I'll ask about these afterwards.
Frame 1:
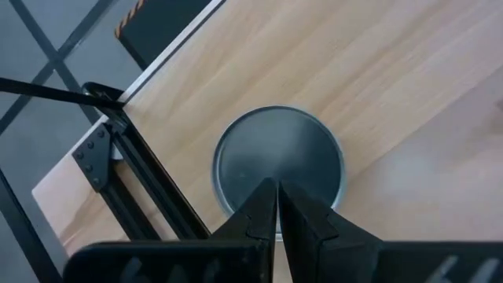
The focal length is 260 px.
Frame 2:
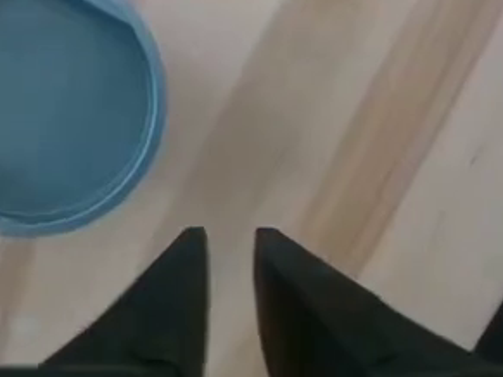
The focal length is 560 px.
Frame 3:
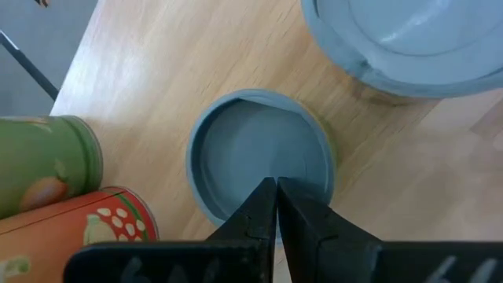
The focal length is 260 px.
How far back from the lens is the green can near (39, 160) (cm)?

About 14.4 cm from the camera.

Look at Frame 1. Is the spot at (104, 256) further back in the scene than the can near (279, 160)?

no

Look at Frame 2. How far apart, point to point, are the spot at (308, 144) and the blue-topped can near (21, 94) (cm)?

Just about 11.1 cm.

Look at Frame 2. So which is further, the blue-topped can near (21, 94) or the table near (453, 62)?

The table, it's more distant.

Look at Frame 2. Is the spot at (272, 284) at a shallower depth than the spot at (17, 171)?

yes

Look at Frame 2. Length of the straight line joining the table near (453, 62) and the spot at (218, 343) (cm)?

Estimated: 13.8 cm.

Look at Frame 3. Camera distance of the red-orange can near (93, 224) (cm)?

Roughly 13.7 cm from the viewpoint.

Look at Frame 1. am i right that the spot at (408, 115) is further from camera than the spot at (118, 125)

no

